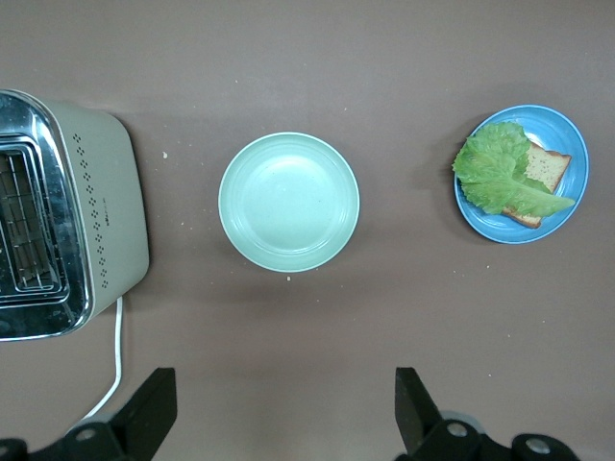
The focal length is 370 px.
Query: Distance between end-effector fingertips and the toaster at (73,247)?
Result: 0.310 m
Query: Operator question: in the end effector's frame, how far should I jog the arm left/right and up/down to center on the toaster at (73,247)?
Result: Left by 0.227 m / up by 0.031 m
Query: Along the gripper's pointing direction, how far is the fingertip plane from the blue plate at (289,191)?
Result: 0.388 m
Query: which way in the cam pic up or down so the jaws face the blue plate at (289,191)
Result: Up
